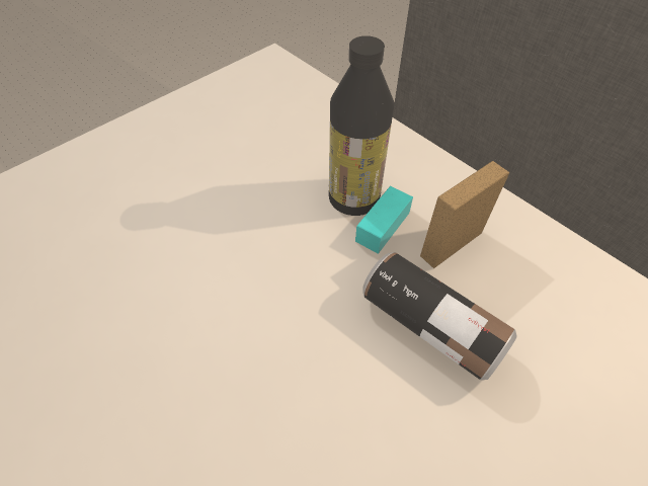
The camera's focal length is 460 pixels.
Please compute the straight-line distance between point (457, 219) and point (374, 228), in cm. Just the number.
8.8
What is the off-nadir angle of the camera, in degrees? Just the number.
36
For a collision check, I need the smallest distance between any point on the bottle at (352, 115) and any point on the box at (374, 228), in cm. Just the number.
0.7
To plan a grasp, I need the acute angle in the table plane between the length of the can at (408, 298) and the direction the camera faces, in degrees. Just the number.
50
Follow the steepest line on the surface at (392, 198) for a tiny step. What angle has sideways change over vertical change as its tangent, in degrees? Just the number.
90
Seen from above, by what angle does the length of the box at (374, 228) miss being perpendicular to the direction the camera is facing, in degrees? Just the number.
55
